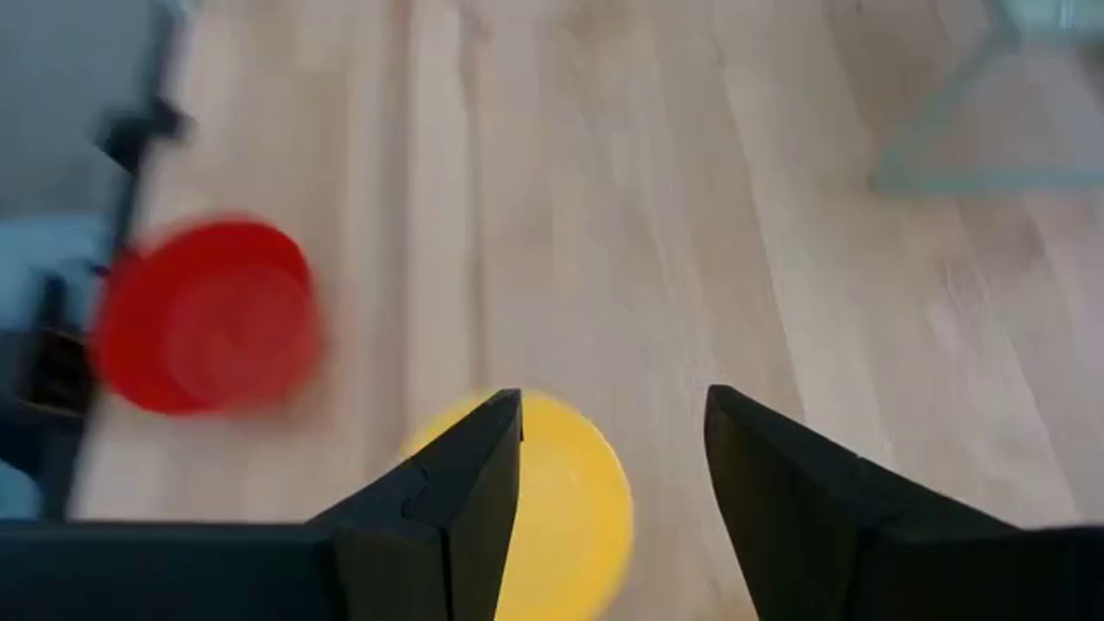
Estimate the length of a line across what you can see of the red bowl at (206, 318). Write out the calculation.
Real span ≈ 11.8 cm
Edge pixels: (93, 327), (319, 309)
Span in pixels = sqrt((319 - 93)^2 + (327 - 309)^2) = 227 px
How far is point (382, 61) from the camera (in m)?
0.422
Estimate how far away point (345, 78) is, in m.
0.417
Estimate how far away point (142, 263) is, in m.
0.318
